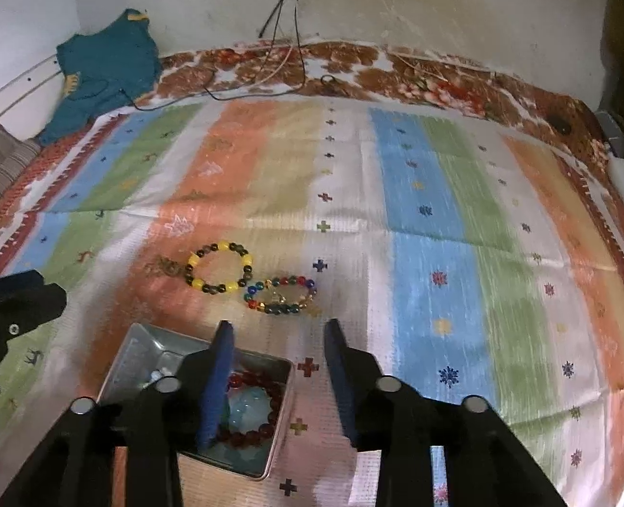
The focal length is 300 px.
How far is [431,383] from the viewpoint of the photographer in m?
0.248

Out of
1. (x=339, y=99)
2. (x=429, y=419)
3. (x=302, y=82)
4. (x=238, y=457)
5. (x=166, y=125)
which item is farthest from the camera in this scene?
(x=302, y=82)

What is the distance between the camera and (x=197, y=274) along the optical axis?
0.324 m

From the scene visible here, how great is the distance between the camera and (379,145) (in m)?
0.499

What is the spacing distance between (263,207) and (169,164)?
0.219 meters

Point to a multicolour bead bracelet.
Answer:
[281,295]

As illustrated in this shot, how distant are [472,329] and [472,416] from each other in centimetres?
25.8

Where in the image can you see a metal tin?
(125, 353)

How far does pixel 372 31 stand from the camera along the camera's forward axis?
74.6cm

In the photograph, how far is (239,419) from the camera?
220mm

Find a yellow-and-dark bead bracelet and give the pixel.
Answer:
(220, 267)

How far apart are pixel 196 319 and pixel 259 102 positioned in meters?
0.525

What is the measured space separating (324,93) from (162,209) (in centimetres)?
49.7

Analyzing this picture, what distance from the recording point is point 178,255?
13.34 inches

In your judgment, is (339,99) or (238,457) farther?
(339,99)

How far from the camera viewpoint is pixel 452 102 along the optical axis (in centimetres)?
66.1

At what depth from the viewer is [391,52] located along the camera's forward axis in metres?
0.745

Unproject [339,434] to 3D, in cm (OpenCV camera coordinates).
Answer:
(2.7, 15.2, 21.7)

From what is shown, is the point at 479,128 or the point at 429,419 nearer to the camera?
the point at 429,419

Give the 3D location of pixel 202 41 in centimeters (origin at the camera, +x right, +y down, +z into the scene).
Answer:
(-37.1, -77.1, 81.4)

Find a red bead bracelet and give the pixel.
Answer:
[263,430]
